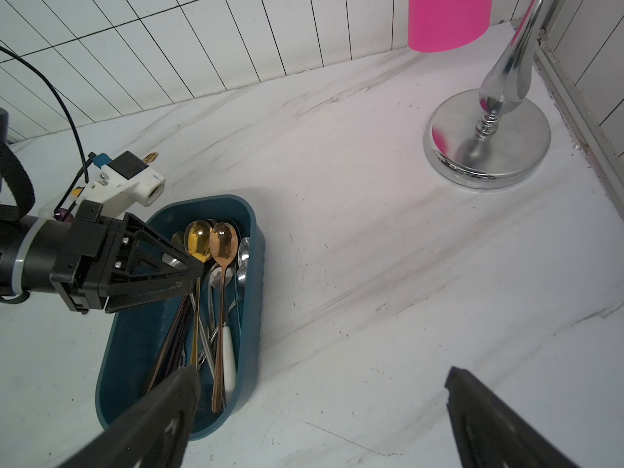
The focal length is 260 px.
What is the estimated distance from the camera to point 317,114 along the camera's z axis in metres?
0.456

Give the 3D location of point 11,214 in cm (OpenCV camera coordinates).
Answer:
(-22.4, -1.3, 20.2)

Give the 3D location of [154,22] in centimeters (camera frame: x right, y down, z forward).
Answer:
(-27.3, -34.2, 46.3)

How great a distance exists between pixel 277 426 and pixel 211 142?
1.423 ft

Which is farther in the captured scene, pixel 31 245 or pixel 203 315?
pixel 203 315

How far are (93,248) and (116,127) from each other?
50.0cm

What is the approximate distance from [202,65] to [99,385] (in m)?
0.518

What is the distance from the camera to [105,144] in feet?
1.857

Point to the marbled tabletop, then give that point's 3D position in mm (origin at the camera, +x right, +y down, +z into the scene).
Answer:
(362, 242), at (66, 11, 342)

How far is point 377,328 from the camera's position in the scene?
0.972 feet

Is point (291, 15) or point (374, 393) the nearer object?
point (374, 393)

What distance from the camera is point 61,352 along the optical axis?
0.386 meters

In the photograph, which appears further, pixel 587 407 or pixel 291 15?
pixel 291 15

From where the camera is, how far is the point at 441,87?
414 mm

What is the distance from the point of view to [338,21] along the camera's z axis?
0.456m

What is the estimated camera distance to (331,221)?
36.6 cm

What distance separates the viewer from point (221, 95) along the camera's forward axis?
1.770ft

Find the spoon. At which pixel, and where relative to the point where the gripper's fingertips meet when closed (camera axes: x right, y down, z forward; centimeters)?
[227, 344], offset (-10.4, 7.3, 22.2)

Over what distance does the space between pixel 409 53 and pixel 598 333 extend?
18.08 inches

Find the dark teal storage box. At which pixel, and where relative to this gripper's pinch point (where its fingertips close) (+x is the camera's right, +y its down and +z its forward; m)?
(253,316), offset (-0.072, 0.039, 0.214)
